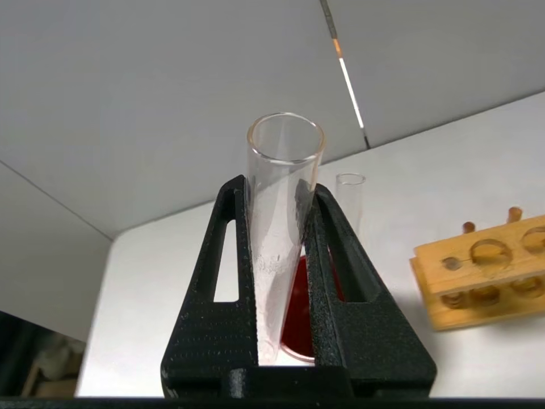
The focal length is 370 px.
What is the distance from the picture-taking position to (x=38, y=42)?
32.7 centimetres

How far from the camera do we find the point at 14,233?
55.1cm

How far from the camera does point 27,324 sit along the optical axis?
2.994 feet

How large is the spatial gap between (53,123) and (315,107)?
297 millimetres

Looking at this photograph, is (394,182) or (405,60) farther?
(394,182)

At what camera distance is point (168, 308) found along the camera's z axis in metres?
0.435

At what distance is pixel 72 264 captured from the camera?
0.634m

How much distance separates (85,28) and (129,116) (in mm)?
100

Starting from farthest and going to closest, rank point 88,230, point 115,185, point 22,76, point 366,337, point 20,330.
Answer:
point 20,330 > point 88,230 > point 115,185 > point 22,76 > point 366,337

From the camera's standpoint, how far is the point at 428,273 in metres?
0.255

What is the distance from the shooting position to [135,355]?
1.348 feet

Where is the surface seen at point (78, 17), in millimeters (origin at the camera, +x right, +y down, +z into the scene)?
(-176, -169, 313)

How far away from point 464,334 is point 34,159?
498mm

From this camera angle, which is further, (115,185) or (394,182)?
(115,185)

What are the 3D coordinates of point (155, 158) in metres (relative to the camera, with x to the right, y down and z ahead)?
(-0.146, -0.058, 0.445)

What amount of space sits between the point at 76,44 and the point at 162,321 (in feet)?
1.021

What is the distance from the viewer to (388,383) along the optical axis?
0.067m

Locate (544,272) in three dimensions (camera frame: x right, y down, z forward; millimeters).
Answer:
(163, 41, 233)

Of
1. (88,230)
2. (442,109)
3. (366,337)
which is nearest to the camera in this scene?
(366,337)

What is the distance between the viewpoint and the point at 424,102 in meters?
0.409

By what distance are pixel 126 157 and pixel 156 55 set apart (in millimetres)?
148

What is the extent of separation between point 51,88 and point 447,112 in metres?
0.430

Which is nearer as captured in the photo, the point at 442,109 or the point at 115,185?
the point at 442,109
